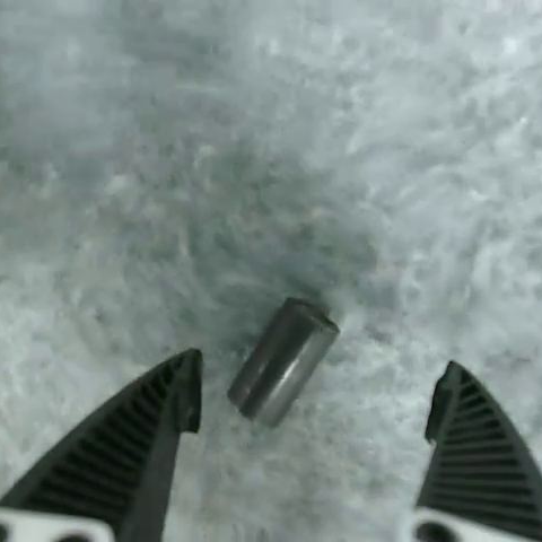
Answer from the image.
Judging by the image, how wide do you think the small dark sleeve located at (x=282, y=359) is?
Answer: 0.7 inches
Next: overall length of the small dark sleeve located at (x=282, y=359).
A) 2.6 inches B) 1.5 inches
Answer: B
